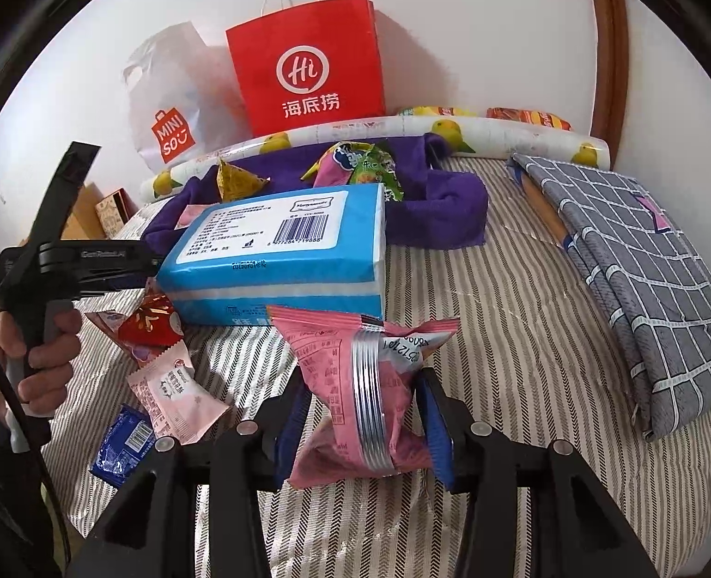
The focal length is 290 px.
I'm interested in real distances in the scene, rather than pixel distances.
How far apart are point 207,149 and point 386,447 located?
0.526m

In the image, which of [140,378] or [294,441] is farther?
[140,378]

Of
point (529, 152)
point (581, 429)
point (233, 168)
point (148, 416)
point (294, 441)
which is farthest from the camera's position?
point (529, 152)

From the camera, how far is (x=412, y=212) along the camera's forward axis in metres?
0.211

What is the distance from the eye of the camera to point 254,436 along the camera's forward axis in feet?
0.227

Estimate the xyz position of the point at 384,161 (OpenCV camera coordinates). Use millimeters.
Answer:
(25, -111, 230)

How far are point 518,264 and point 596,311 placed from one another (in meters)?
0.076

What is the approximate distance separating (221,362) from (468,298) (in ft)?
0.571

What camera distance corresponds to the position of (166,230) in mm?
255

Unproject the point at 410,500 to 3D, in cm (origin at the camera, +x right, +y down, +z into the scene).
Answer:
(2.5, 9.8, 10.4)

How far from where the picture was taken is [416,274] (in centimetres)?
20.8

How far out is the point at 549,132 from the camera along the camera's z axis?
312 millimetres

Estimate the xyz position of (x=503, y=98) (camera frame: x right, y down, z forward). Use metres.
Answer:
(0.284, -0.378, 0.408)

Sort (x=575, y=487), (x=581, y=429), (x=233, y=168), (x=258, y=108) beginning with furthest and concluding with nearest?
(x=258, y=108), (x=233, y=168), (x=581, y=429), (x=575, y=487)

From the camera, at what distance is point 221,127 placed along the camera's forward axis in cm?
40.6

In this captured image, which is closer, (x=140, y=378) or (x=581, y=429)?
(x=581, y=429)

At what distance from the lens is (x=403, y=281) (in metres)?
0.204

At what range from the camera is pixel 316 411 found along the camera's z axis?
14.3cm

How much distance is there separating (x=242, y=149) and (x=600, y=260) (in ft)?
1.550

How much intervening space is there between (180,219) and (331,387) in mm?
289

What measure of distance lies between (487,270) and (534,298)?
4.4 centimetres

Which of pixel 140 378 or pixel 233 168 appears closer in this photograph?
pixel 140 378

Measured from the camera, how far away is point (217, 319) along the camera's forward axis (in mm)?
189
